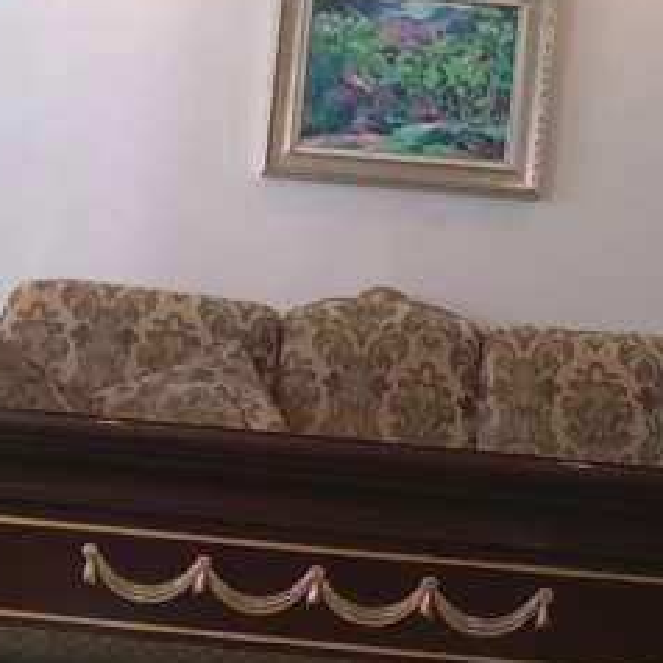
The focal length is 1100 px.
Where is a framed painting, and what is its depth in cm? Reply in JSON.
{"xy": [413, 71], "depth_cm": 317.6}
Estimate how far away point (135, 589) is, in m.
1.068
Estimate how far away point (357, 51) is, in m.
3.184
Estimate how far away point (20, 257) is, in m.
3.230
